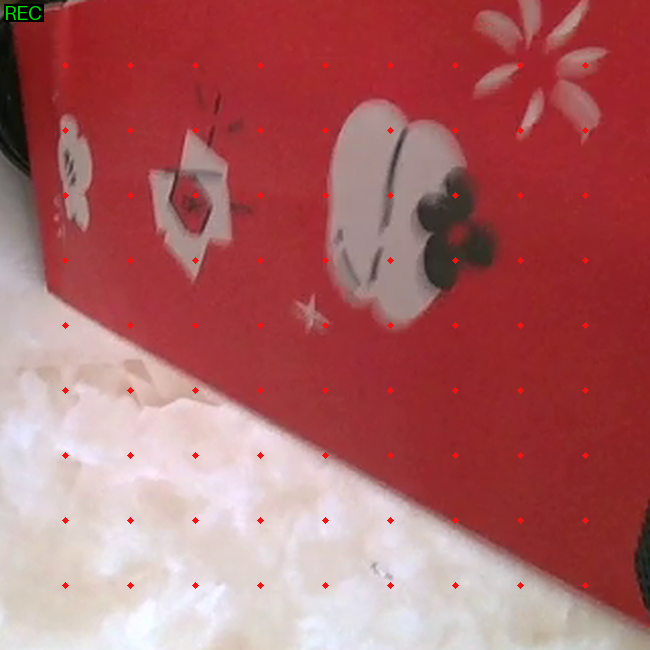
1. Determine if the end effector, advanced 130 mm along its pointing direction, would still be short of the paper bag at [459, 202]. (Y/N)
N
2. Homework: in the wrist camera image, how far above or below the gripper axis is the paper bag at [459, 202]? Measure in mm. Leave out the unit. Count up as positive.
14
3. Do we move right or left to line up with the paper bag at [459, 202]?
right
